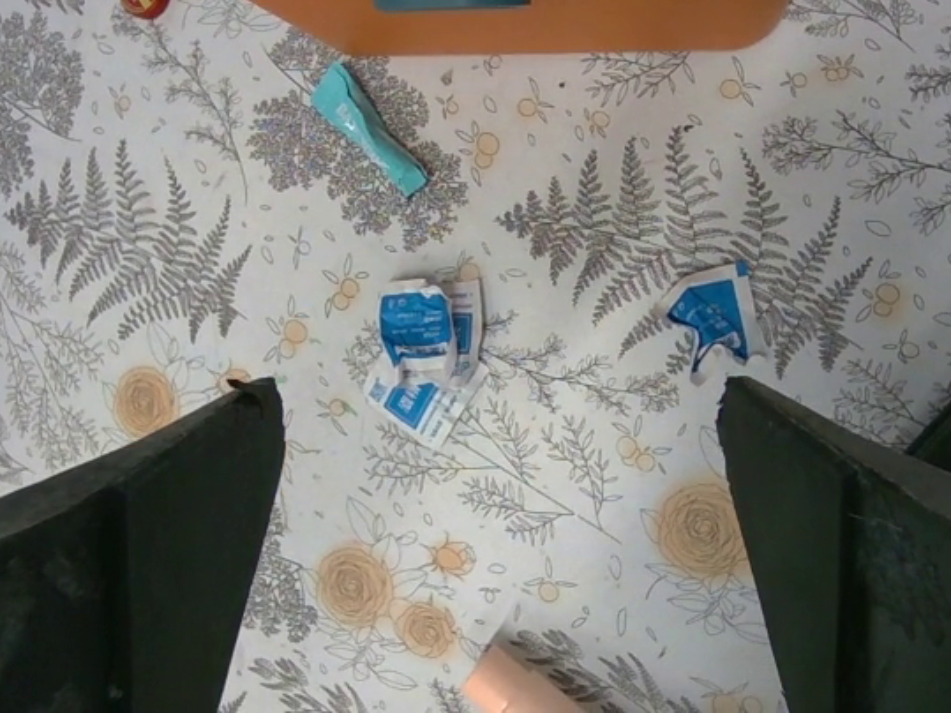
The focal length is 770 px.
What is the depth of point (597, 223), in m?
0.339
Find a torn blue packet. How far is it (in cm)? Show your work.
Pixel: (708, 302)
Edges: (693, 275), (730, 355)
Size in the image = √((730 - 693)² + (355 - 275)²) = 88 px
True size ≈ 3.7 cm
Depth = focal length · true size / size in the image = 770 · 3.7 / 88 = 32.4 cm
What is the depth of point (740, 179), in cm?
32.3
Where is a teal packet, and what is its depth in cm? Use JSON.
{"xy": [339, 99], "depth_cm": 36.3}
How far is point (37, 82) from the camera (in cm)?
41.7
